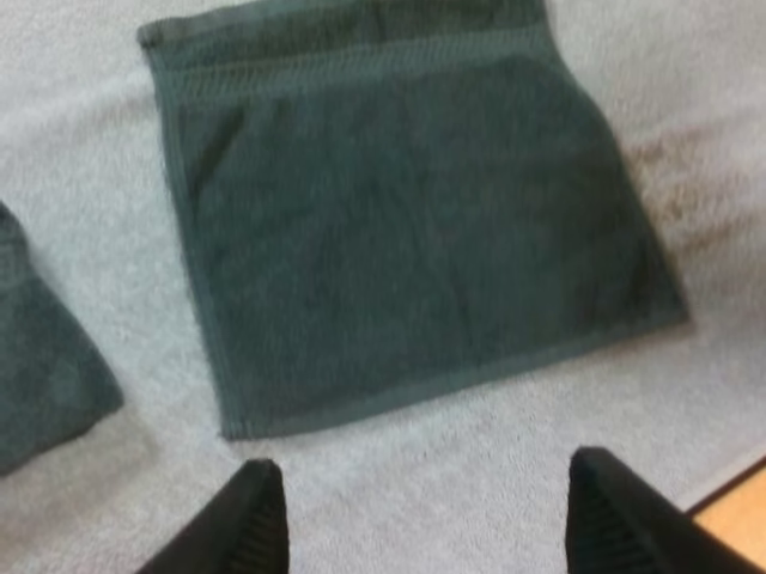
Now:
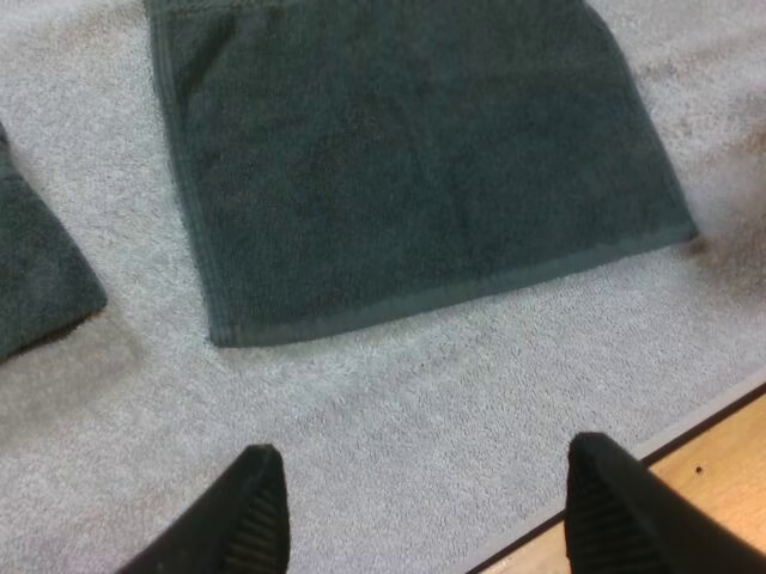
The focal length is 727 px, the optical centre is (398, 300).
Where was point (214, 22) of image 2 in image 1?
[224, 115]
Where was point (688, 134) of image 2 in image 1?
[679, 216]
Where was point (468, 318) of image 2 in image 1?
[469, 406]
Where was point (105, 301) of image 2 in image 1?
[123, 402]
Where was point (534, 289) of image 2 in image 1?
[532, 376]
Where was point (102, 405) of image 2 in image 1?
[119, 503]
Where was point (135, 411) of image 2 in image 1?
[151, 508]
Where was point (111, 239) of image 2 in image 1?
[127, 335]
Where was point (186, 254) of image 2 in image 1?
[198, 347]
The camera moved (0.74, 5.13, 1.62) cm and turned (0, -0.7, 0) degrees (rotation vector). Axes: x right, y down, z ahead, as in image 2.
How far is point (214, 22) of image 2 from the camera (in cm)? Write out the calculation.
In image 1: (224, 115)
Lens distortion: small
Without the rotation = (224, 115) rotated by (0, 0.7, 0) degrees = (233, 116)
Parallax in y = 116 - 22 = 94 px
Pixels from centre = 116 - 300 = -184 px
Depth = (focal length * move down - pixels from centre * move ahead) / parallax = (727 * 5.13 - (-184) * 1.62) / 94 = (3729.51 - (-298.08)) / 94 = 4027.59 / 94 = 42.8 cm
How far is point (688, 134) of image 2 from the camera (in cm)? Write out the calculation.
In image 1: (679, 216)
Lens distortion: small
Without the rotation = (679, 216) rotated by (0, 0.7, 0) degrees = (689, 216)
Parallax in y = 216 - 134 = 82 px
Pixels from centre = 216 - 300 = -84 px
Depth = (focal length * move down - pixels from centre * move ahead) / parallax = (727 * 5.13 - (-84) * 1.62) / 82 = (3729.51 - (-136.08)) / 82 = 3865.59 / 82 = 47.1 cm
